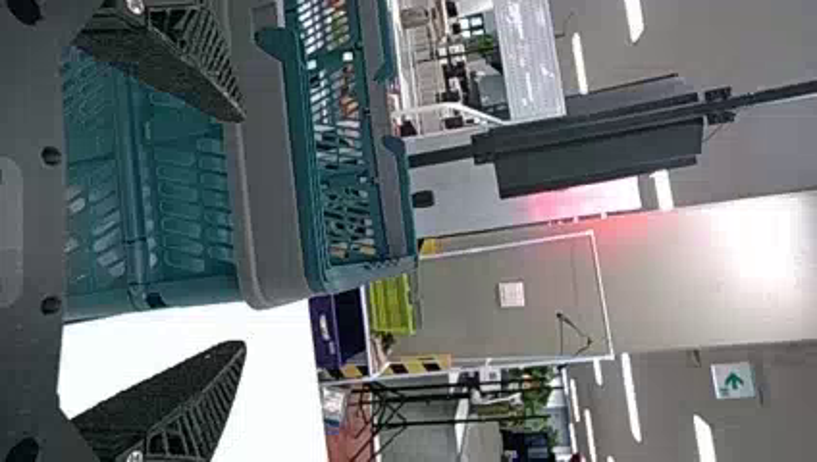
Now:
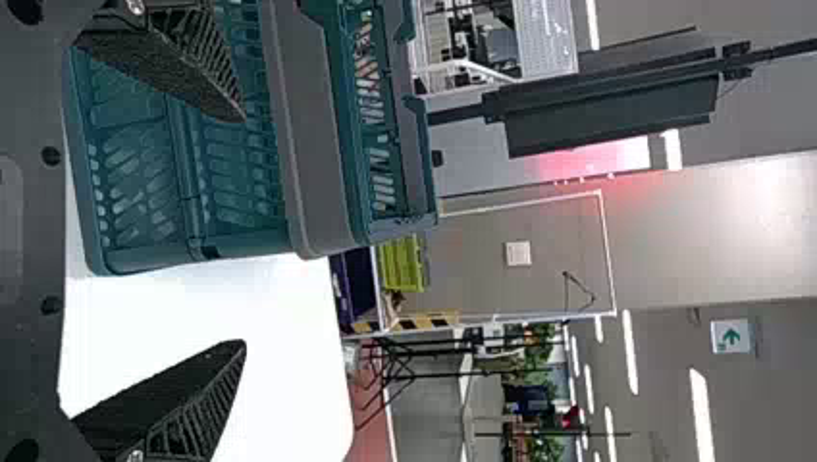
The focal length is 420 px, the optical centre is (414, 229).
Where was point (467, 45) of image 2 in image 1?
[460, 89]
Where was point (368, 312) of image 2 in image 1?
[358, 356]
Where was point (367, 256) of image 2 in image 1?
[356, 299]
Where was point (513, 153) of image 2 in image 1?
[504, 193]
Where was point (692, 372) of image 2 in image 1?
[696, 418]
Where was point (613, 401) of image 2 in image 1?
[616, 449]
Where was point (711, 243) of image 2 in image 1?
[707, 284]
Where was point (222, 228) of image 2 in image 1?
[170, 273]
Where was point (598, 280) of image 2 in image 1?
[593, 322]
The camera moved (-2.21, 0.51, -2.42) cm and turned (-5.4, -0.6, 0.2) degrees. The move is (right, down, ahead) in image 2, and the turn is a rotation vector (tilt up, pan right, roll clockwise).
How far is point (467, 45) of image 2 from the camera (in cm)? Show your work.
Same point in image 1: (460, 89)
Lens distortion: small
Without the rotation = (460, 89) rotated by (5.4, 0.6, -0.2) degrees = (466, 43)
Shift in y = 43 - 45 = -2 px, too small to triangulate
Depth by eye ~ 844.9 cm
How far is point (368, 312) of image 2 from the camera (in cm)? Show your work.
Same point in image 1: (358, 356)
Lens distortion: small
Without the rotation = (358, 356) rotated by (5.4, 0.6, -0.2) degrees = (364, 314)
Shift in x = 364 - 368 = -4 px, too small to triangulate
Depth by eye ~ 206.7 cm
